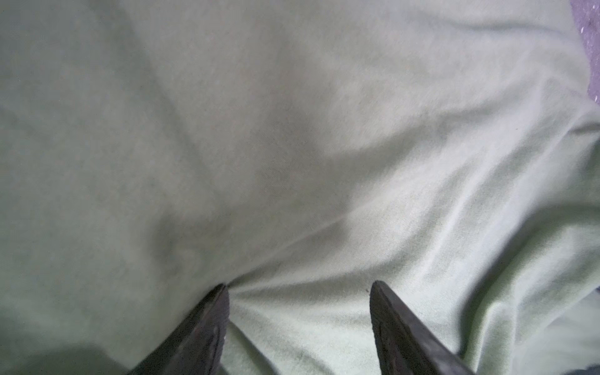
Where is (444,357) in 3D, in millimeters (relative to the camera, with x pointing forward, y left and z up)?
(55, -38, -44)

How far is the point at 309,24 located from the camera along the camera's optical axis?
0.094 meters

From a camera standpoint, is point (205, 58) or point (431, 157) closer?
point (205, 58)

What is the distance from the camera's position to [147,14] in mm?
75

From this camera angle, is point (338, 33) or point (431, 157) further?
point (431, 157)

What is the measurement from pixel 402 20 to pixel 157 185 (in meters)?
0.138

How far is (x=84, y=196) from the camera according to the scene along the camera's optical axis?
76mm

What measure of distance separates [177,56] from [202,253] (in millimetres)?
76

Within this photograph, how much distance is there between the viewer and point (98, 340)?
8.3 centimetres

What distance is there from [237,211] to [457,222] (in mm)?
145

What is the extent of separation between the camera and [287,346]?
0.379ft

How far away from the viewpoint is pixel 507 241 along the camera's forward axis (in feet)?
0.554

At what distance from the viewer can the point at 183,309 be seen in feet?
0.305

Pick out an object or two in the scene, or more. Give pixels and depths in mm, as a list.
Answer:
- green cloth (292,130): 99 mm

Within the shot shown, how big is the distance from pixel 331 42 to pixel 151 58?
0.246 ft

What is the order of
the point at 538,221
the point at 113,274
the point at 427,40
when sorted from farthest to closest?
the point at 538,221, the point at 427,40, the point at 113,274

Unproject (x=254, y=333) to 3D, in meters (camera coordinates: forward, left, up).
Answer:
(0.107, 0.023, -0.073)

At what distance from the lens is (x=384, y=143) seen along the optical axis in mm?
115
